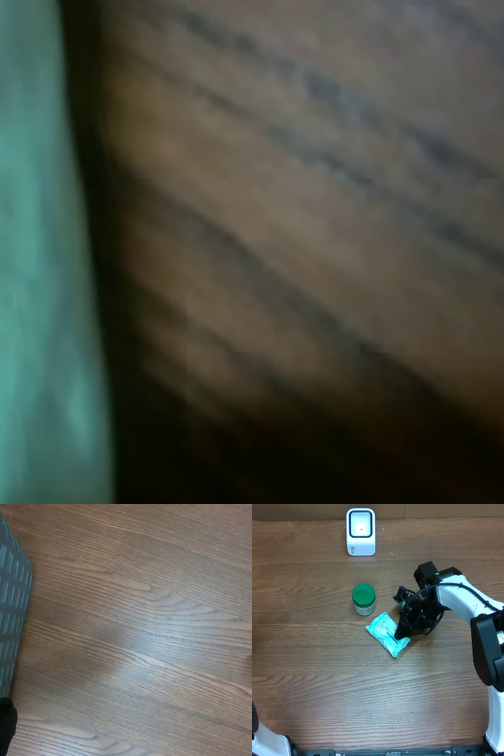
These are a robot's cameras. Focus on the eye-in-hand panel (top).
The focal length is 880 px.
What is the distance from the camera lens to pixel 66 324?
7.7 centimetres

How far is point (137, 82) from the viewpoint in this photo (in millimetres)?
79

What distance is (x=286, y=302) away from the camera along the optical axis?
8.1 centimetres

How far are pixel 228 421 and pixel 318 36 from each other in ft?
0.12

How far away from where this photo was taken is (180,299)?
8.4 centimetres

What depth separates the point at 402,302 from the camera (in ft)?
0.25

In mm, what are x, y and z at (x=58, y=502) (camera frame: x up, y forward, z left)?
(-22, 76, 17)

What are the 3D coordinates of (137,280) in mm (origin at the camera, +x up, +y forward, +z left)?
(-3, 85, 11)

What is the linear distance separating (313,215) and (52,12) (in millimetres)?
28

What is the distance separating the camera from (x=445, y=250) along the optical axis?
0.07 m

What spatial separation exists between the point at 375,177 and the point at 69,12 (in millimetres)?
30

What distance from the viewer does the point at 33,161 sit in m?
0.07

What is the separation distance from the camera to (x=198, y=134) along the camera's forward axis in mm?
79

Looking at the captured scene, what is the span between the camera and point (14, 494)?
7.4 cm

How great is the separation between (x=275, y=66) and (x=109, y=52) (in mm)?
15

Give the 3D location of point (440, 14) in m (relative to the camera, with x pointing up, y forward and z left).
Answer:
(0.017, 0.070, -0.013)

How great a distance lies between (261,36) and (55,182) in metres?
0.02
